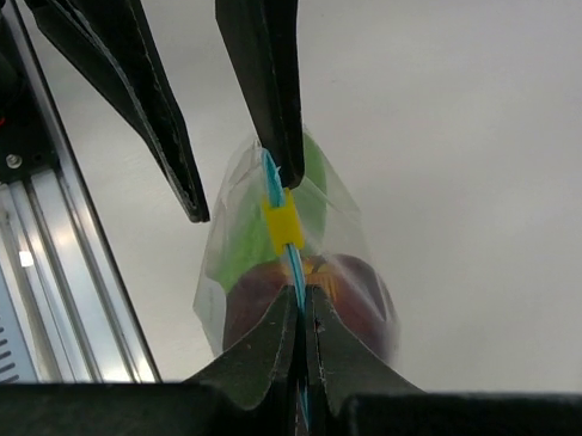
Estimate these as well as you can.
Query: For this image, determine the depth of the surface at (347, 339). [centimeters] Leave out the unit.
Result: 9.7
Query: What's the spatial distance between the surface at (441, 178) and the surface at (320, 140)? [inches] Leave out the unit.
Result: 5.1
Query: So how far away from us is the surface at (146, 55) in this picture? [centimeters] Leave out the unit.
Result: 10.3
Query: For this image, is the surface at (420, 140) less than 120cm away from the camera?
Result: Yes
